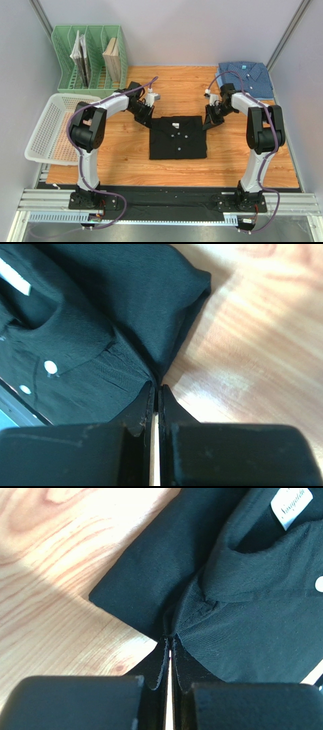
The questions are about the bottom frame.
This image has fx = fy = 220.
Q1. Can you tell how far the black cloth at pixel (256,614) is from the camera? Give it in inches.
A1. Around 6.9 in

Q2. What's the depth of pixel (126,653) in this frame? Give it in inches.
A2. Around 6.1 in

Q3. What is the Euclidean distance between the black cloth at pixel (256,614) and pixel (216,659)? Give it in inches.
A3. Around 1.9 in

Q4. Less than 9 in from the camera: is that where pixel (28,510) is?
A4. Yes

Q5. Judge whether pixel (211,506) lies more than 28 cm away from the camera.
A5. No

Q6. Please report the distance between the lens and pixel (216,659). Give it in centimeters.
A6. Around 17.6 cm

